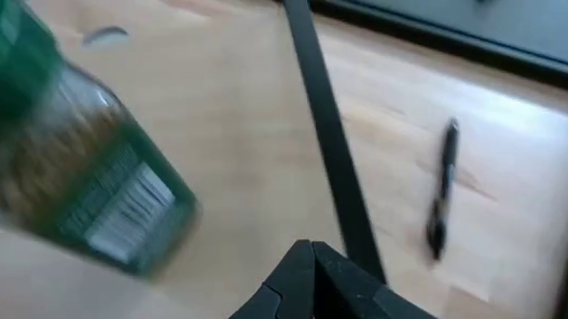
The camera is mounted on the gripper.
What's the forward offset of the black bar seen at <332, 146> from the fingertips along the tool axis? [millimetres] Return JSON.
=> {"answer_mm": 237}
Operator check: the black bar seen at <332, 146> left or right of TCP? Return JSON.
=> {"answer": "right"}
